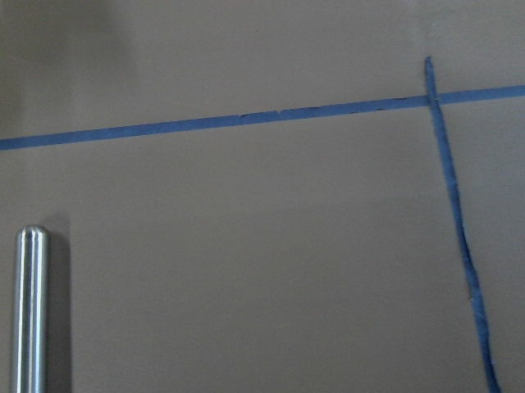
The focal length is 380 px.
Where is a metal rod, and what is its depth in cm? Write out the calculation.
Position in the image: (28, 366)
Edges: (14, 308), (46, 309)
Apparent span = √((46 − 14)² + (309 − 308)²) = 32 px
True span ≈ 2.3 cm
Depth = focal length × true span ÷ apparent span = 380 × 2.3 ÷ 32 = 27.3 cm
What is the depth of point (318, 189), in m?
0.313
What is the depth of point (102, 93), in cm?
32.9
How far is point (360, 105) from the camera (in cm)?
32.4
